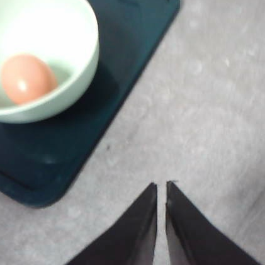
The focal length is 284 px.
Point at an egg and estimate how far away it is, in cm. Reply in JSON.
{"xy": [28, 77], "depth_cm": 23.3}
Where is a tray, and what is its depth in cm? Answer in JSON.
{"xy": [137, 24], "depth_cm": 30.7}
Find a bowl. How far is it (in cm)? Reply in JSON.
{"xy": [77, 43], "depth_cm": 26.8}
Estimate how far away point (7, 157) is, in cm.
25.1
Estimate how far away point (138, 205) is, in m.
0.10
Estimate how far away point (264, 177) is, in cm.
23.7
